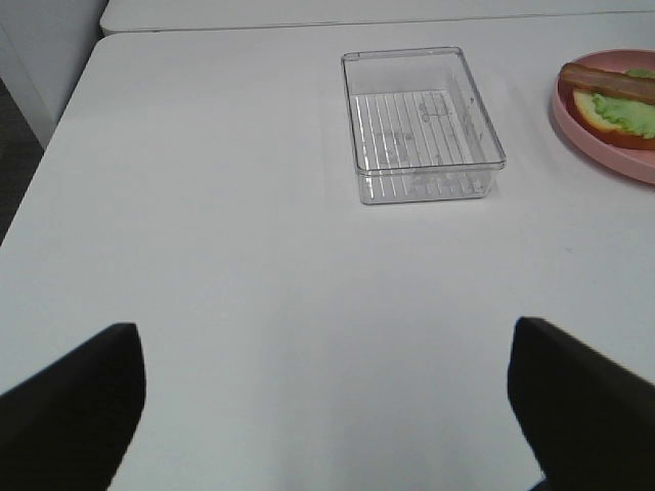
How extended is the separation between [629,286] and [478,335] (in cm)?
13.7

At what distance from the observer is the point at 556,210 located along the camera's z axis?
471mm

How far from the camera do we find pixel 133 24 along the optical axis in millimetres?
698

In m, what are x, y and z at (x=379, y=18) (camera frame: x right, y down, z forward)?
(0.074, -0.282, 0.700)

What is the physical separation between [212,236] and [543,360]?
0.382 meters

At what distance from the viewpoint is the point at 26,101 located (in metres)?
0.557

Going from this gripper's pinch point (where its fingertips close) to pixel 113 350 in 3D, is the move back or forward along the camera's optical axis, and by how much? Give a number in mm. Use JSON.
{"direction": "back", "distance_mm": 17}

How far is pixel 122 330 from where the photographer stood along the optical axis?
10.9 centimetres

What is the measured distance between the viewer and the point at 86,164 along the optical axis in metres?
0.522

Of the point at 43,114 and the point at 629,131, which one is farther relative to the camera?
the point at 43,114

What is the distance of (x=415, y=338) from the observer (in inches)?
15.27

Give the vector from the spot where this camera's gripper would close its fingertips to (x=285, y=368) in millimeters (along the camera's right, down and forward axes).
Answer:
(-30, 76, 253)

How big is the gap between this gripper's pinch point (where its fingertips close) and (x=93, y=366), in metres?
0.050

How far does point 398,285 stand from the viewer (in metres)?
0.420

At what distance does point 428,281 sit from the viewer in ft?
1.383

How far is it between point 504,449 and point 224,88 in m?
0.473

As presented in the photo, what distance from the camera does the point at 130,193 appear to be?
19.43 inches

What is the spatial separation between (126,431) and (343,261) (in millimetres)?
332

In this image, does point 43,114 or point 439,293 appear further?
point 43,114

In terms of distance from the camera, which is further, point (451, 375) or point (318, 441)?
point (451, 375)

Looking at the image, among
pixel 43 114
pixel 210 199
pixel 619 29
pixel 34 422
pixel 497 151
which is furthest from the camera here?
pixel 619 29

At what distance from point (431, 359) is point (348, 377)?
0.063 meters

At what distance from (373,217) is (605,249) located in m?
0.202

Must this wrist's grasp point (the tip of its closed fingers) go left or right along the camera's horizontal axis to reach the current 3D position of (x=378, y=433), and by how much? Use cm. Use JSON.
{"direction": "right", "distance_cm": 3.5}

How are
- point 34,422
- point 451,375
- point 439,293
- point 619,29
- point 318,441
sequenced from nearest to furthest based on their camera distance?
point 34,422 < point 318,441 < point 451,375 < point 439,293 < point 619,29

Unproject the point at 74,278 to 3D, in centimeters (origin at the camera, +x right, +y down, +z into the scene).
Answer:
(-21.2, 4.7, 43.0)

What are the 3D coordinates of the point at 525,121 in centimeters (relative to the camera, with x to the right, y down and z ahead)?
(21.8, -11.2, 55.5)
